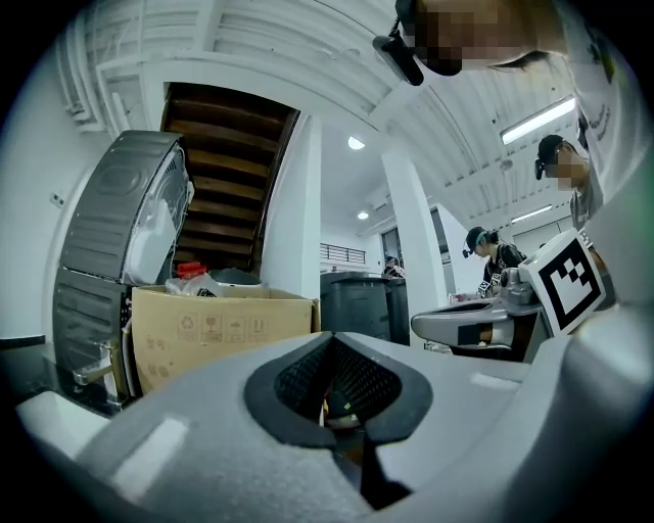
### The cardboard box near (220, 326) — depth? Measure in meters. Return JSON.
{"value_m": 0.315}

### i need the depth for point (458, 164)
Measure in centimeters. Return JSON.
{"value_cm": 170.4}

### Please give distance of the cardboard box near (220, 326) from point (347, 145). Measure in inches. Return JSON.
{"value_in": 186.5}

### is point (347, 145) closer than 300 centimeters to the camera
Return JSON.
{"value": false}

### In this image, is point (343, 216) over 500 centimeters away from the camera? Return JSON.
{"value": true}

